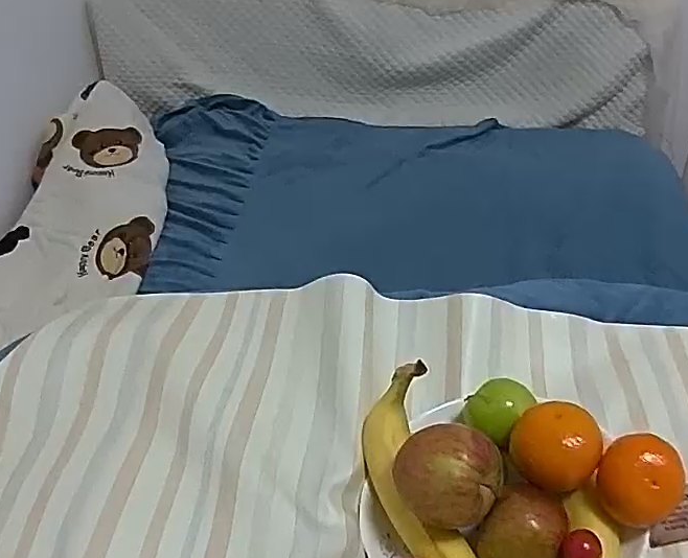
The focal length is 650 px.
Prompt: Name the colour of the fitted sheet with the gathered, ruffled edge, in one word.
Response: Blue

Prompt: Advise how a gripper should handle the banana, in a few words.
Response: Grip gently to avoid bruising

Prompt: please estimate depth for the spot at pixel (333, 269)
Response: 118.1 centimeters

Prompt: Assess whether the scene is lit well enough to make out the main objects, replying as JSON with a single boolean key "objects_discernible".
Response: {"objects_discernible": true}

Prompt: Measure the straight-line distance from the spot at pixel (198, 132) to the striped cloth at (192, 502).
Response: 135.2 centimeters

